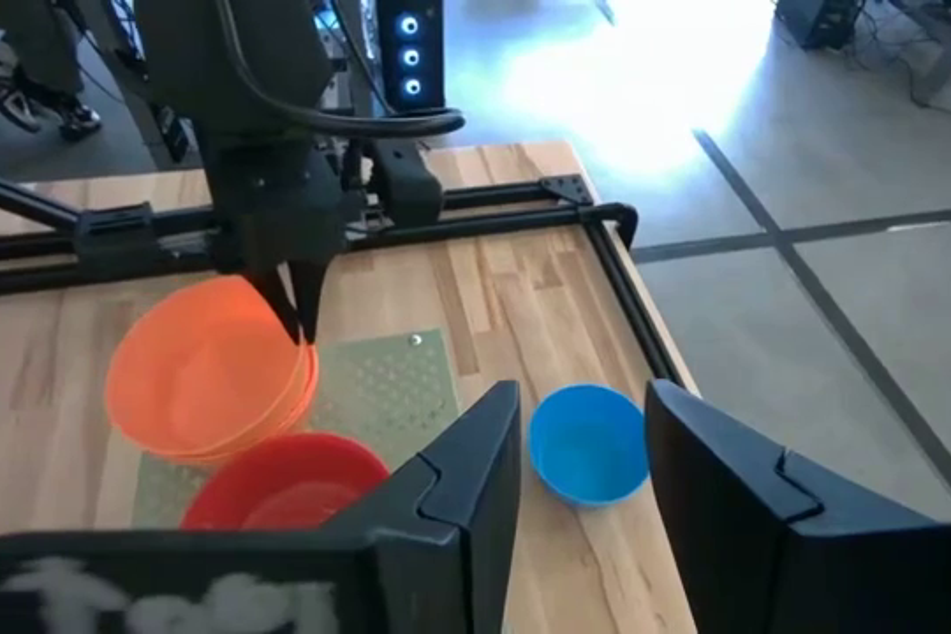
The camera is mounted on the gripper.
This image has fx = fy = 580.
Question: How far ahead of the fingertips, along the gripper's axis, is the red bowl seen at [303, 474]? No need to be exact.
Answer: Approximately 8 inches

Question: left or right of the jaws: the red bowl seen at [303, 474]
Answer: Left

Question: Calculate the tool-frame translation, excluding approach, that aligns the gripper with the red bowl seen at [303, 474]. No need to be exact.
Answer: Left by 6 inches, down by 7 inches

